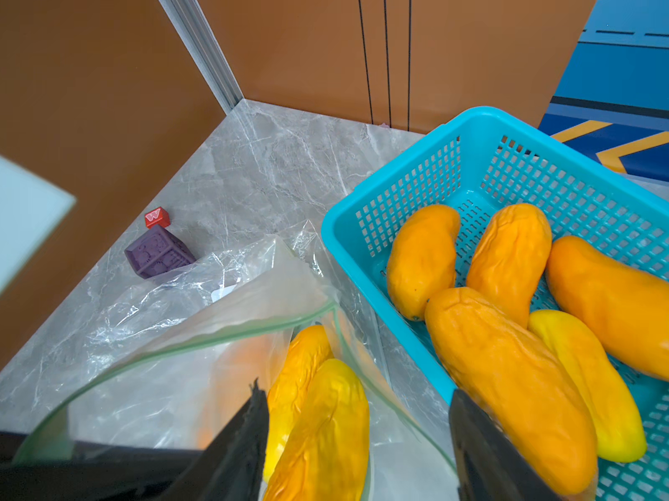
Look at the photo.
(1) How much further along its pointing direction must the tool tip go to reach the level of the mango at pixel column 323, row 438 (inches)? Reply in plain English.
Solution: The approach depth from the fingertips to the mango at pixel column 323, row 438 is about 1.6 inches.
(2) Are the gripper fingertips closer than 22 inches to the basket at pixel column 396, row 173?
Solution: yes
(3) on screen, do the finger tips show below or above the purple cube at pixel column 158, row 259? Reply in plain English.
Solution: The finger tips appear below the purple cube at pixel column 158, row 259 in the shot.
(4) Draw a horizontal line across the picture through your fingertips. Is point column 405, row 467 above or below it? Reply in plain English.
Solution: Point column 405, row 467 appears below the fingertips in the picture.
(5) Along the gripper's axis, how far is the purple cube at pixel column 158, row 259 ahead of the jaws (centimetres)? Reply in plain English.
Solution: Moving straight along its axis, the tool tip reaches the level of the purple cube at pixel column 158, row 259 after 26.7 centimetres.
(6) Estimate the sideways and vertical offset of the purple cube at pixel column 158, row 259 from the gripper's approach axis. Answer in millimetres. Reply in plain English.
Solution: In the gripper's frame, pointing the fingers straight at the purple cube at pixel column 158, row 259 calls for a shift of 274 millimetres to the left and 98 millimetres down.
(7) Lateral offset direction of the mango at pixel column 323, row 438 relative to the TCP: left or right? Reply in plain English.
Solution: From the hand's current position, the mango at pixel column 323, row 438 is to the left.
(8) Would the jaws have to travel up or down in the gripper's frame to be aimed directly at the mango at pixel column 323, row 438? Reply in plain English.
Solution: To aim directly at the mango at pixel column 323, row 438, the end effector must shift, in its own frame, down.
